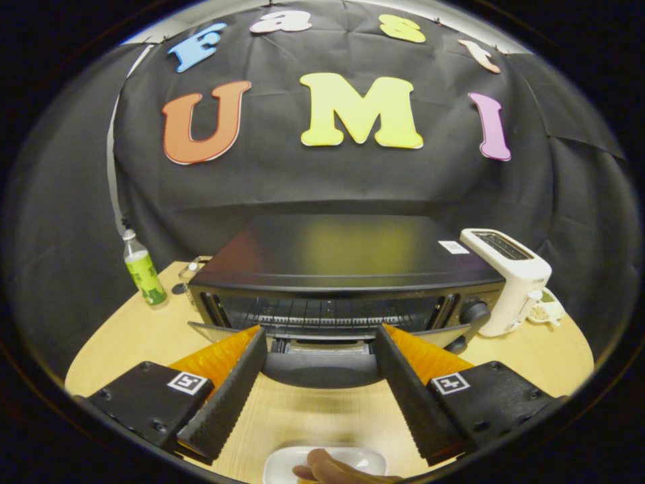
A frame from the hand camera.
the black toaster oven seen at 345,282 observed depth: 181 millimeters.
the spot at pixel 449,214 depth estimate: 564 millimeters.
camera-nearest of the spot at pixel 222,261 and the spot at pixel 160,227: The spot at pixel 222,261.
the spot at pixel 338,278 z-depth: 188 millimeters.
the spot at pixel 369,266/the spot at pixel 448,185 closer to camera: The spot at pixel 369,266.
